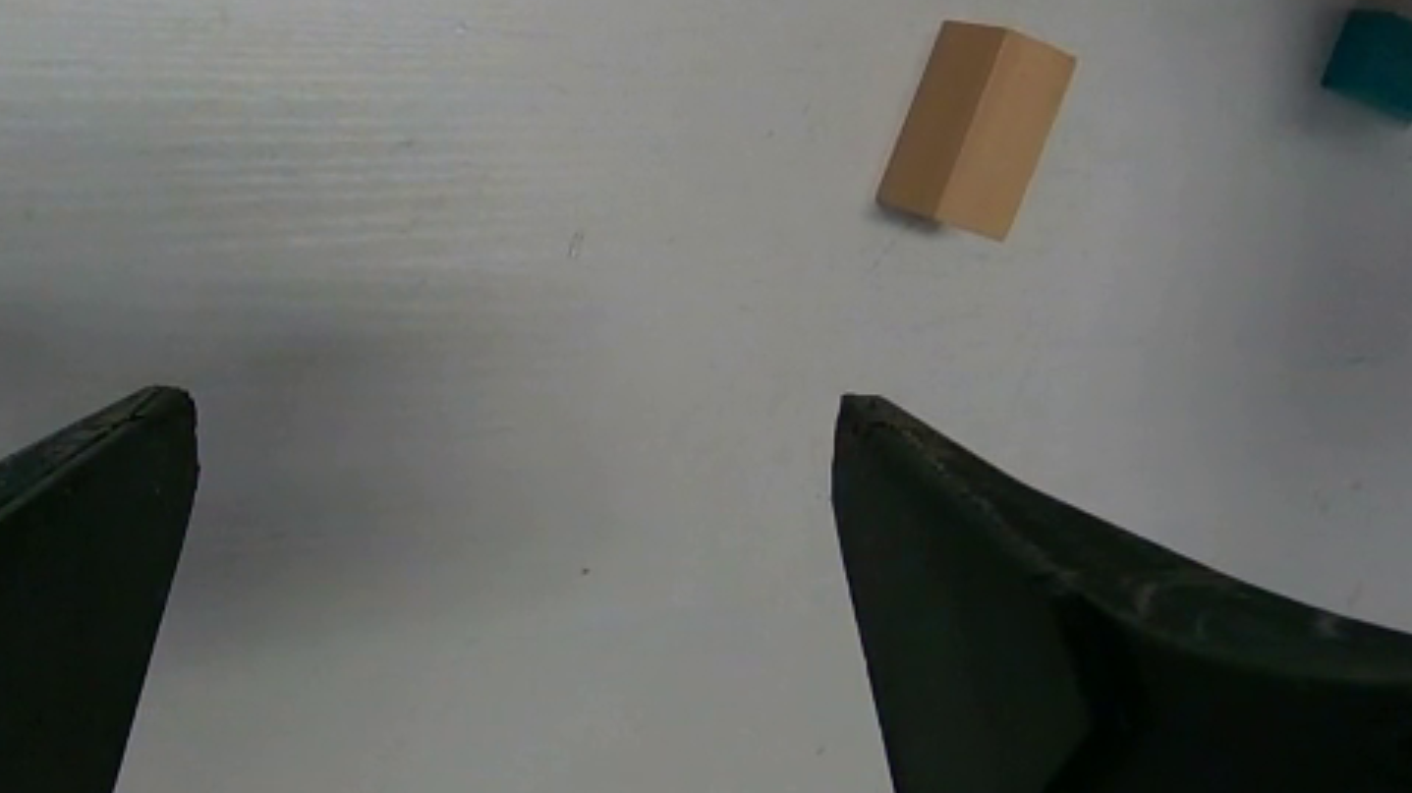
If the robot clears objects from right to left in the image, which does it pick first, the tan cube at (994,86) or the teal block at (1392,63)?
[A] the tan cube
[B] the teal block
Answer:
B
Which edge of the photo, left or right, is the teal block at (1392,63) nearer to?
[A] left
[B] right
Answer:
B
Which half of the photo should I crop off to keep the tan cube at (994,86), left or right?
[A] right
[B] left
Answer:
B
